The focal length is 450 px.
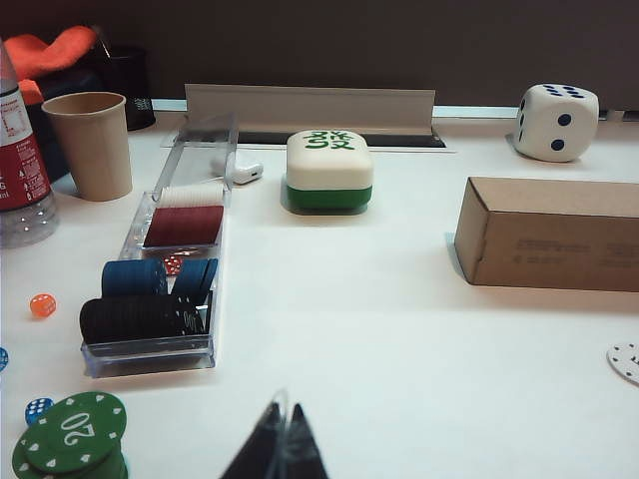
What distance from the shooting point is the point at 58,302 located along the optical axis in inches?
13.11

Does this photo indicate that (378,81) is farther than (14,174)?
Yes

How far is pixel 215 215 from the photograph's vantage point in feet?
1.25

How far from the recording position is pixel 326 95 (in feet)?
2.19

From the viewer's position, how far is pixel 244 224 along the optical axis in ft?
1.43

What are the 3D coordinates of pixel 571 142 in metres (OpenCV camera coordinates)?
(0.306, -0.124, 0.573)

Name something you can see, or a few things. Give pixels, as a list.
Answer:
- clear tray (166, 260)

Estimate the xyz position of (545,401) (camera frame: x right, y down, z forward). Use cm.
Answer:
(13.0, 9.6, 27.3)

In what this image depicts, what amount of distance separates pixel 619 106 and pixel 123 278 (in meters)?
0.79

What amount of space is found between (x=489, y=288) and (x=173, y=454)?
0.26 m

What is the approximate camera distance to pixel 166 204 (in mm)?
388

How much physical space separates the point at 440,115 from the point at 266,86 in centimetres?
28.4

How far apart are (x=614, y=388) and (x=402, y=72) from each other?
1.784 ft

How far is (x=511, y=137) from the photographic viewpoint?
0.67 metres

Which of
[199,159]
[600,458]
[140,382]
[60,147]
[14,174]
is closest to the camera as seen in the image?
[600,458]

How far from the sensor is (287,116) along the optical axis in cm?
67.8

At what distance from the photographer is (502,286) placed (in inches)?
14.40

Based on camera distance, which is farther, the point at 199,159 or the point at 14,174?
the point at 199,159
